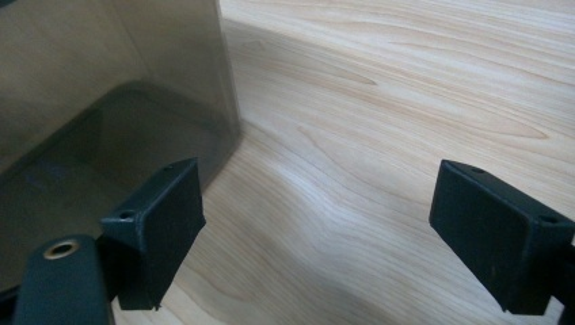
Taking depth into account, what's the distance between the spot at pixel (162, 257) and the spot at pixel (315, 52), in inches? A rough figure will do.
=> 8 in
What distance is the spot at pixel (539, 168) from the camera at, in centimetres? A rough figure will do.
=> 15 cm
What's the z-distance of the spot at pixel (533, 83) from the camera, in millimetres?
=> 183 mm
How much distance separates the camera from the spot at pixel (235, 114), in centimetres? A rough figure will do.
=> 20 cm
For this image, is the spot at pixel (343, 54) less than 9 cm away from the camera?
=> No
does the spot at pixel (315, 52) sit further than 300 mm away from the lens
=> No
